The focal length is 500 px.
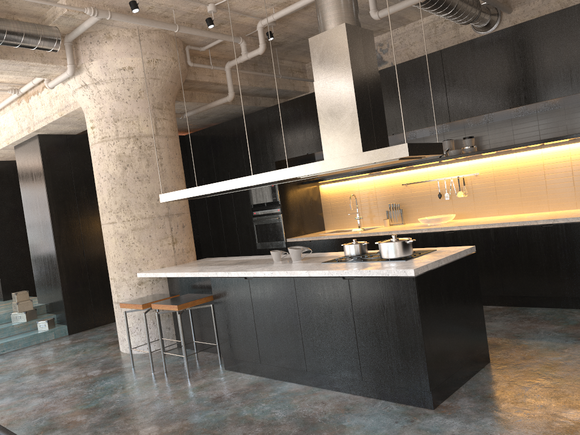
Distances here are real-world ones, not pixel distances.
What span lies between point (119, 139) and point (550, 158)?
515 centimetres

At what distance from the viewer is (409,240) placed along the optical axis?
3822mm

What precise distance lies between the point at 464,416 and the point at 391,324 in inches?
28.3

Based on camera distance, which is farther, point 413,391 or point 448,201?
point 448,201

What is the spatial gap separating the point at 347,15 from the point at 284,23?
9.14 feet

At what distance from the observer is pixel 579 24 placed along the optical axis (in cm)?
488

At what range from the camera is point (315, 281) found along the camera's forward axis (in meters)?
3.88

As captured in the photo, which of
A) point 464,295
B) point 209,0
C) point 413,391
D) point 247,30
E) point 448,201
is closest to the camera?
point 413,391

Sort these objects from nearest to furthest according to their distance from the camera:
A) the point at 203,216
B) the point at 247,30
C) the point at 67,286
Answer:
the point at 247,30, the point at 67,286, the point at 203,216

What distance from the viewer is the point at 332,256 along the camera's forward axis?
4.63 m

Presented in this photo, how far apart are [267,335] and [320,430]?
1.19 meters

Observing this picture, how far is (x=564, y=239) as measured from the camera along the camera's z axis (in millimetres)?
5182

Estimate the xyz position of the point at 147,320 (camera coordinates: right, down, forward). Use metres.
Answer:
(-1.65, 1.20, 5.83)

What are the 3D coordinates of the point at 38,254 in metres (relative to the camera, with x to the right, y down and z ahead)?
(-3.96, 0.58, 7.91)

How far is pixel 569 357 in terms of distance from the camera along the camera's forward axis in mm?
3913

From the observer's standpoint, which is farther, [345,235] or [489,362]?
[345,235]

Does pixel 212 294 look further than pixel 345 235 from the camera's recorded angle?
No

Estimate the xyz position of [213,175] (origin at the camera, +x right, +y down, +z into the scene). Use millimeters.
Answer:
(-1358, -737, 8890)

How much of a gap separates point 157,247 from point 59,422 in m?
2.25

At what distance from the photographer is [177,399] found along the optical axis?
419cm

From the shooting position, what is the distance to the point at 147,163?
584 cm

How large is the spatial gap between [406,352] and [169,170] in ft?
12.2

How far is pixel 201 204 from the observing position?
30.2 ft
